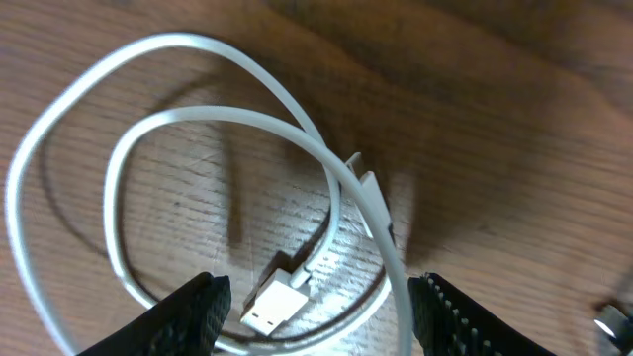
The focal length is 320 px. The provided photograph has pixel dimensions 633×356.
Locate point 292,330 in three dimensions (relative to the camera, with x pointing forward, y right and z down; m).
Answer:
(0.117, -0.010, 0.055)

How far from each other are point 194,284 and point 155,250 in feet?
0.108

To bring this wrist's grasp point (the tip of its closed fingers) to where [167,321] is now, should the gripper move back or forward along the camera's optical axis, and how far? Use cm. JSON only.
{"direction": "back", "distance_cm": 2.7}

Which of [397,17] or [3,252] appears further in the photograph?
[3,252]

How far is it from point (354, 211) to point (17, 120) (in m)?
0.104

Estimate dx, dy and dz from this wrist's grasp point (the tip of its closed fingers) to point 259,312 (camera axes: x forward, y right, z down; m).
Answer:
(0.014, -0.019, 0.012)

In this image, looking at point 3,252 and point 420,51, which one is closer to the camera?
point 420,51

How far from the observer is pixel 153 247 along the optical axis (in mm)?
108

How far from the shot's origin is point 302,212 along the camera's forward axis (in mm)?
100

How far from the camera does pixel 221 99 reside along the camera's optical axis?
0.292ft

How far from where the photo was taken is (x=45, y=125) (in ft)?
0.305

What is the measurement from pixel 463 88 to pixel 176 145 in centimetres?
8.2

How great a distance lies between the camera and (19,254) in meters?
0.111

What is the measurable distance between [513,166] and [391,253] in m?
0.043

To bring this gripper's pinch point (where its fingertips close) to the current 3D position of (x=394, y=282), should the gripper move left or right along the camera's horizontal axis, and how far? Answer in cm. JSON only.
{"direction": "right", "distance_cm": 2.4}

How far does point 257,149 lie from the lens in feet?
0.307

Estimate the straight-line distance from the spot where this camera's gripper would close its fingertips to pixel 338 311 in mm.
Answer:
22

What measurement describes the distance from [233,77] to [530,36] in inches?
3.02

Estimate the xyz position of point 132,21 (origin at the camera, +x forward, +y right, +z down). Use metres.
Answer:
(0.083, -0.049, -0.041)

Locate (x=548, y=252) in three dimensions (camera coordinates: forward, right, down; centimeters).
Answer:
(10.1, 7.3, 2.3)

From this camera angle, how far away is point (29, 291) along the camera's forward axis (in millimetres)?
116

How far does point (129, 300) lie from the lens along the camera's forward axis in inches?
4.59

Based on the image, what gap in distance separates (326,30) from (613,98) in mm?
77

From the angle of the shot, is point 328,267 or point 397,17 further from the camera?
point 328,267

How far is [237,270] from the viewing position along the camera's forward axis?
0.359 ft
